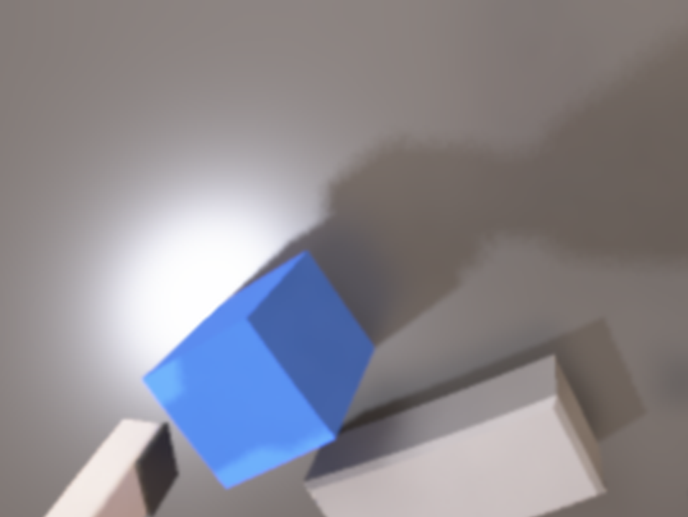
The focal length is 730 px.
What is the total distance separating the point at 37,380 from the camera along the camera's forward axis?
18.8 centimetres

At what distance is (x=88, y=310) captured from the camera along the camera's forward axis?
0.176 meters

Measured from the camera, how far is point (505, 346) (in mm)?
152

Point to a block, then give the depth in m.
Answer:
(459,467), 0.141 m

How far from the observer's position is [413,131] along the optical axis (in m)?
0.142
